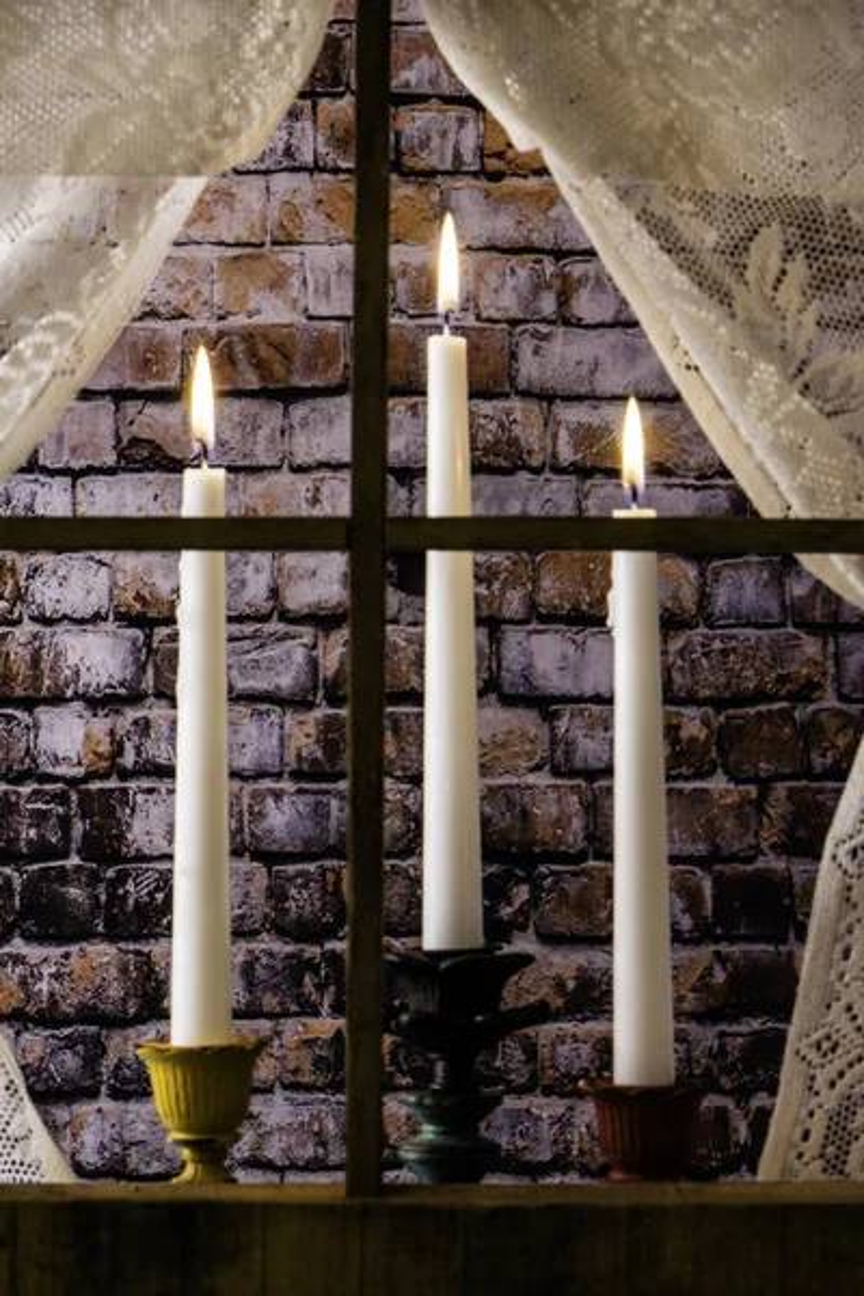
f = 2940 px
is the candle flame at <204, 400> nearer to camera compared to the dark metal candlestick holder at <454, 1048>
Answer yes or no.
no
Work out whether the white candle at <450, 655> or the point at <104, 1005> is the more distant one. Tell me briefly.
That's the point at <104, 1005>.
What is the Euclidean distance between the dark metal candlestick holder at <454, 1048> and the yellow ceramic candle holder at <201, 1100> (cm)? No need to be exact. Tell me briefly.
10 centimeters
